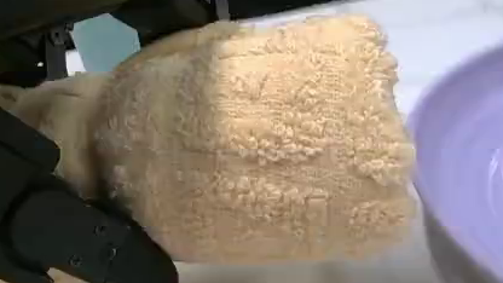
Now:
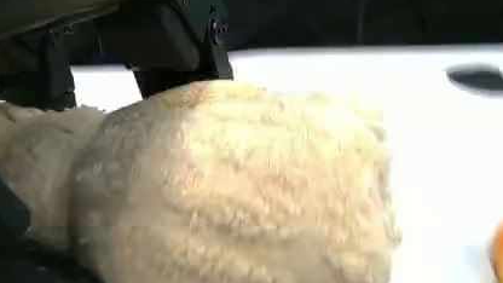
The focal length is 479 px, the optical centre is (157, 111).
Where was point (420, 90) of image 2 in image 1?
out of view
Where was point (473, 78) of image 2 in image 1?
out of view
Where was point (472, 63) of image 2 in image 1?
out of view
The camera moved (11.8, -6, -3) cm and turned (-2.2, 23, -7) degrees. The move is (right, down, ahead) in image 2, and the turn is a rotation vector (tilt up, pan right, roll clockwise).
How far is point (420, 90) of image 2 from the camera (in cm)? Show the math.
Same point in image 1: out of view, so can't triangulate
Estimated depth ≈ 33.8 cm
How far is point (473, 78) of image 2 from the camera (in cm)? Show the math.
Same point in image 1: out of view, so can't triangulate
Estimated depth ≈ 34.5 cm
